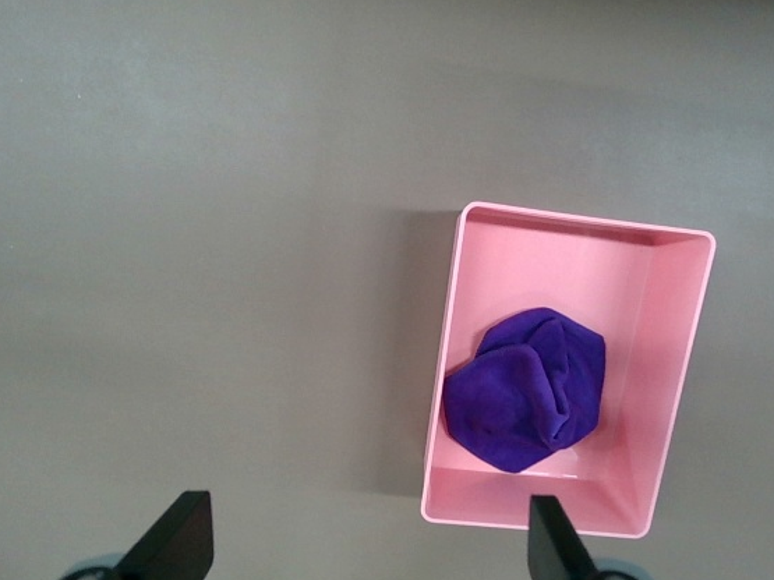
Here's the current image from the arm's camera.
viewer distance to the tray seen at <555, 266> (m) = 0.595
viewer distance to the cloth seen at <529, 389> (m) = 0.581
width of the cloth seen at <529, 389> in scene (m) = 0.194
